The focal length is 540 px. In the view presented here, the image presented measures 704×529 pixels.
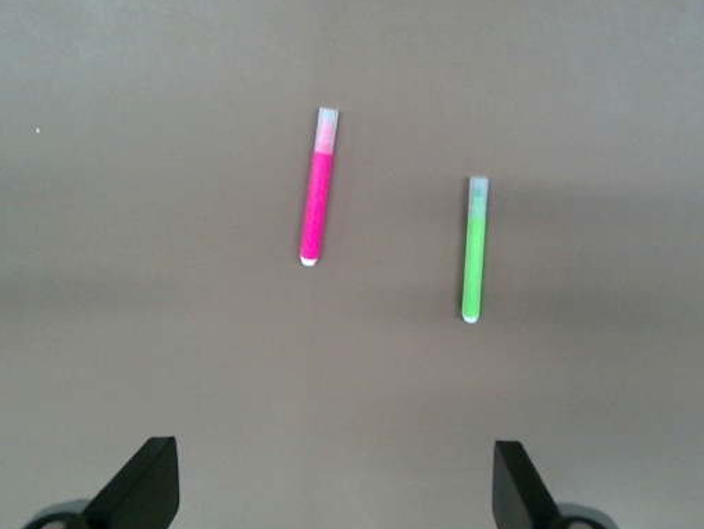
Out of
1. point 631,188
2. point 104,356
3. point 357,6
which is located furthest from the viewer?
point 104,356

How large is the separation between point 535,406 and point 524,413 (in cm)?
1.3

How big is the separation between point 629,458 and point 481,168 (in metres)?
0.346

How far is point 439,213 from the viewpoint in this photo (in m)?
0.464

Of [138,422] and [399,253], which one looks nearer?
[399,253]

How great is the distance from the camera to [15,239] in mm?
471

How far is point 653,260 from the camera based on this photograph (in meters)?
0.478

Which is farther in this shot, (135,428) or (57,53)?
(135,428)

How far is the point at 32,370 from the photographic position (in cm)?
51.0

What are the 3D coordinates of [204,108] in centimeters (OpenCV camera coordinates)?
(-11.9, -12.6, 43.8)

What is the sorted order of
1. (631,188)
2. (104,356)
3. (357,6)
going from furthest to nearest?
(104,356)
(631,188)
(357,6)

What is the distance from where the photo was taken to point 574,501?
0.557m

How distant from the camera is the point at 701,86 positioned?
0.431m

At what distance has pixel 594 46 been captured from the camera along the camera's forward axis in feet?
1.386

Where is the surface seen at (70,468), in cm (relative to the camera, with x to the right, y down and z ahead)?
(-27.9, 20.2, 54.3)

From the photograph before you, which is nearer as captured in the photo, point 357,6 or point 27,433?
point 357,6

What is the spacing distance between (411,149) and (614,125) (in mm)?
173

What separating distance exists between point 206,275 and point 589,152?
35.0 centimetres

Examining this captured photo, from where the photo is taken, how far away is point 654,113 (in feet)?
1.437

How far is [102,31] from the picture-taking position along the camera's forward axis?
1.379 feet

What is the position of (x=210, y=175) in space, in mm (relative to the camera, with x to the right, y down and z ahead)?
(-118, -75, 455)

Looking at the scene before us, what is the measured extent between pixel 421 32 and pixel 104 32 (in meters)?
0.246

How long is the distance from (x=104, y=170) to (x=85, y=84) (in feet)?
0.225
